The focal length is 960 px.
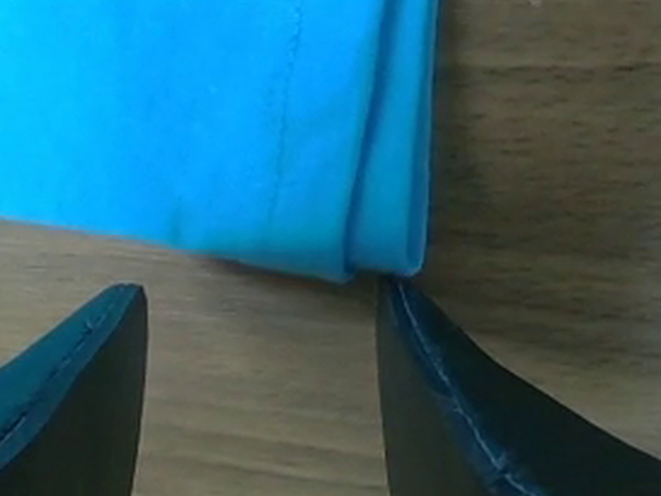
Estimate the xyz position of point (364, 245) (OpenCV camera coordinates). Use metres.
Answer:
(0.005, -0.001, 0.144)

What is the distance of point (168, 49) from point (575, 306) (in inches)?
2.84

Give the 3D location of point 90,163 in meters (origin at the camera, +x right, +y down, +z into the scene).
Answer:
(-0.039, -0.014, 0.152)

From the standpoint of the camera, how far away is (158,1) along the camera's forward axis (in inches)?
5.37

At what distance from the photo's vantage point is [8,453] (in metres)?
0.082

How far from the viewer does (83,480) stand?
9.9cm

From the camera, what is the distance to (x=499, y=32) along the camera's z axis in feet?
0.424

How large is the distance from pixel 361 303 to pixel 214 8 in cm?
5.4

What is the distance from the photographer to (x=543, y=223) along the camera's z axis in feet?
0.464

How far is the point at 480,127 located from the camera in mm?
137

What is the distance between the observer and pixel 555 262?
144mm

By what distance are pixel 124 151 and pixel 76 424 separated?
0.063 m

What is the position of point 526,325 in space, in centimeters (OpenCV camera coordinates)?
(3.0, 1.2, 15.1)

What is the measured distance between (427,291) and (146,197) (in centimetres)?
4.7

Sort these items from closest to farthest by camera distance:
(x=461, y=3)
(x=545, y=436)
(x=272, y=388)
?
(x=545, y=436)
(x=461, y=3)
(x=272, y=388)

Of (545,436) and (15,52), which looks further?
(15,52)

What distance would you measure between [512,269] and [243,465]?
6.8 centimetres

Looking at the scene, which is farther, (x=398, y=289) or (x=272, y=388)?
(x=272, y=388)

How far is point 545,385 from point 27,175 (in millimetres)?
91

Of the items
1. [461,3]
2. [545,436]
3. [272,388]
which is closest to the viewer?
[545,436]

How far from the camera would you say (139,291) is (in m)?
0.139

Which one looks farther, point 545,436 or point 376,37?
point 376,37

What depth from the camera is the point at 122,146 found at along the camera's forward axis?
5.88 inches
